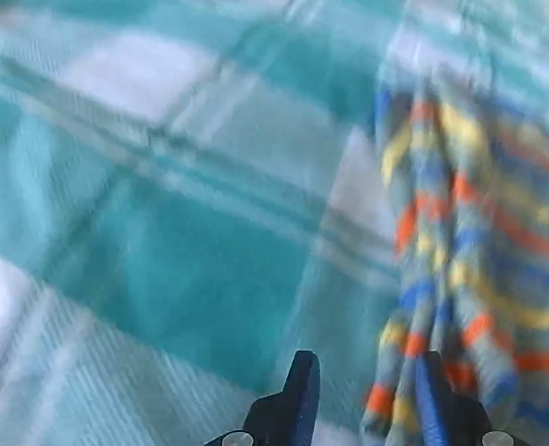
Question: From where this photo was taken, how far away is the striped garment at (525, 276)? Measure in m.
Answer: 0.198

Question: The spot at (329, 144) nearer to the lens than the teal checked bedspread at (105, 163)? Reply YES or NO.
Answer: NO

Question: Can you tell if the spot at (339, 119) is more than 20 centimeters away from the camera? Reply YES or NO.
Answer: YES

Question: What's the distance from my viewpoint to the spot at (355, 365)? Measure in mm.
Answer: 151

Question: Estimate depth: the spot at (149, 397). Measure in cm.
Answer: 12.8

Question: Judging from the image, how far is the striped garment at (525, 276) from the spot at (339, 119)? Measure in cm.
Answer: 14.4

